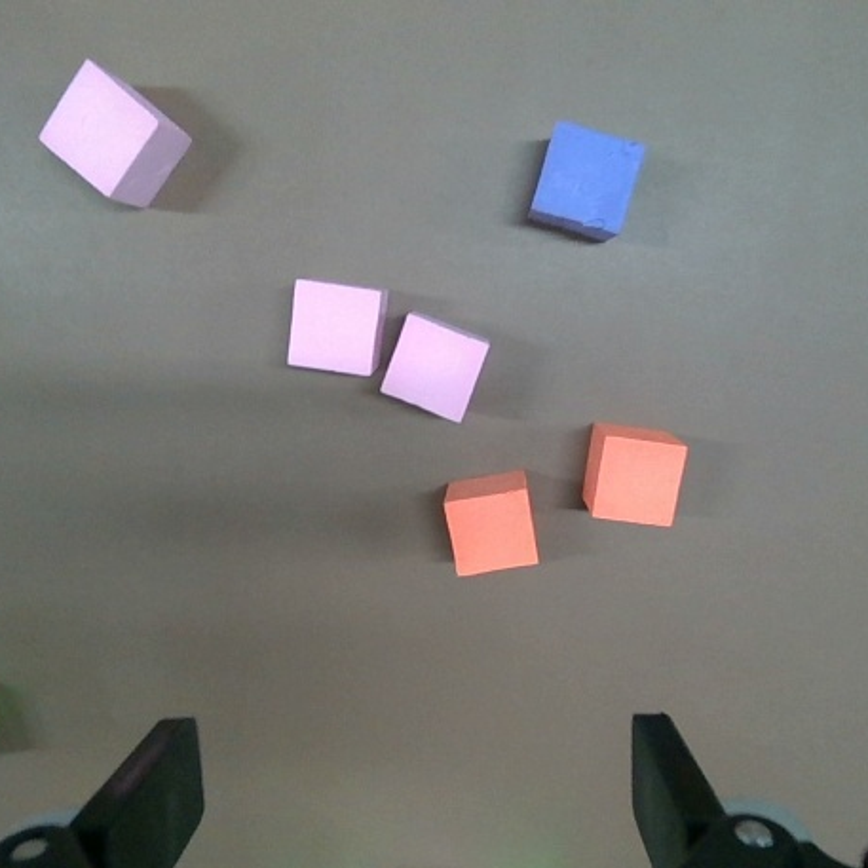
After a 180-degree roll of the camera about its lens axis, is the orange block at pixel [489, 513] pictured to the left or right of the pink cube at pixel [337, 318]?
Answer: left
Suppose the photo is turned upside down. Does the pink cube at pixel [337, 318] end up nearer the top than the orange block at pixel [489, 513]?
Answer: no
